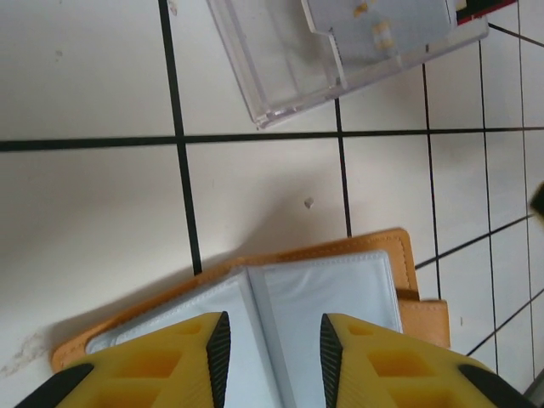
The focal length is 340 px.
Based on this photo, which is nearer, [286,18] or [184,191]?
[184,191]

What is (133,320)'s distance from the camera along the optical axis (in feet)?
0.432

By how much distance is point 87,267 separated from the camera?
12.4 centimetres

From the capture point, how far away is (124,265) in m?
0.132

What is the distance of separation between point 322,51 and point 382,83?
57 millimetres

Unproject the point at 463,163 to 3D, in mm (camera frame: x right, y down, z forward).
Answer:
(170, -37, 293)

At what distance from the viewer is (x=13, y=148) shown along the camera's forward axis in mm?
111

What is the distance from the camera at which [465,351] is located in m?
0.298

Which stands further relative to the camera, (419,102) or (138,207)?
(419,102)

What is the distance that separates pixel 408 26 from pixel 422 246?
0.159 metres

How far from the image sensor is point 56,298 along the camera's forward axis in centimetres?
11.8

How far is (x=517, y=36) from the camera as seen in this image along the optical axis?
0.361 meters

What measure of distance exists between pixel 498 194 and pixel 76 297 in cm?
37.3

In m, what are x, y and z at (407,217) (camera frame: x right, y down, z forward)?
(0.100, 0.008, 0.244)

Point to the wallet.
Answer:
(323, 289)

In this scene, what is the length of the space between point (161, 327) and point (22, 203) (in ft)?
0.222

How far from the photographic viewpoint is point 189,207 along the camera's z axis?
147mm

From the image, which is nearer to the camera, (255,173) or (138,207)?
(138,207)
